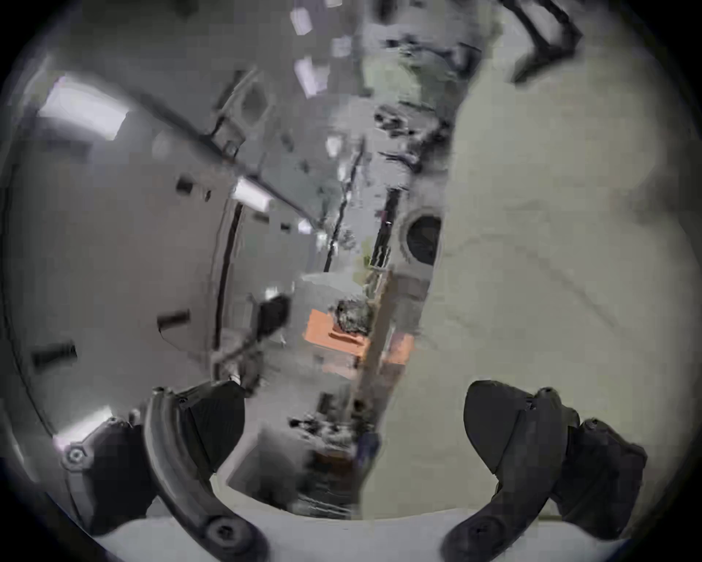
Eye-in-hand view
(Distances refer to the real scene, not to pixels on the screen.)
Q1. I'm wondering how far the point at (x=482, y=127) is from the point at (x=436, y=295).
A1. Roughly 0.64 m

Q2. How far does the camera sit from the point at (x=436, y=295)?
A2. Roughly 0.73 m

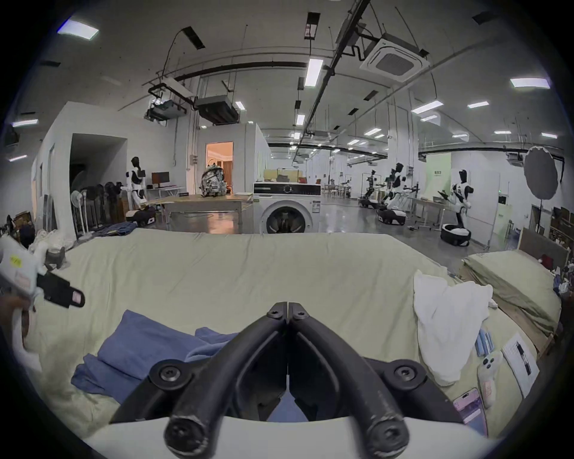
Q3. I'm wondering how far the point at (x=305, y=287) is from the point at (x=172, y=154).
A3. Roughly 6.69 m

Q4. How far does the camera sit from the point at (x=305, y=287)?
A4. Roughly 0.47 m

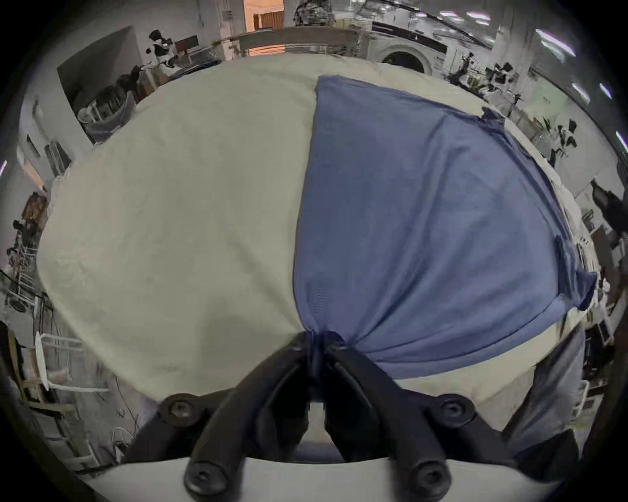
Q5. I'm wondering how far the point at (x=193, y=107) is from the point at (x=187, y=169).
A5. Roughly 0.20 m

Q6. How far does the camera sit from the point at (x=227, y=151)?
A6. Roughly 0.17 m

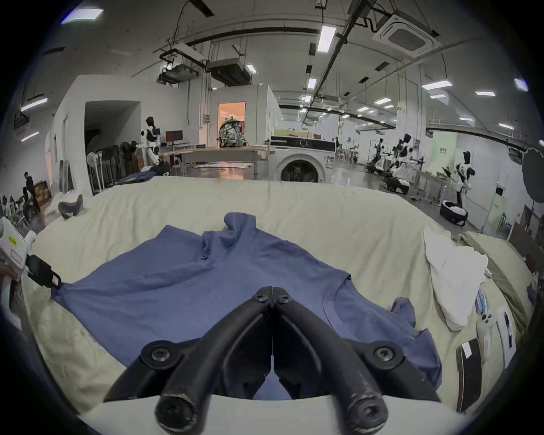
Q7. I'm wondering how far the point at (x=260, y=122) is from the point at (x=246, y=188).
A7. Roughly 5.87 m

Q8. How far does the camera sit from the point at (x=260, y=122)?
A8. Roughly 5.46 m

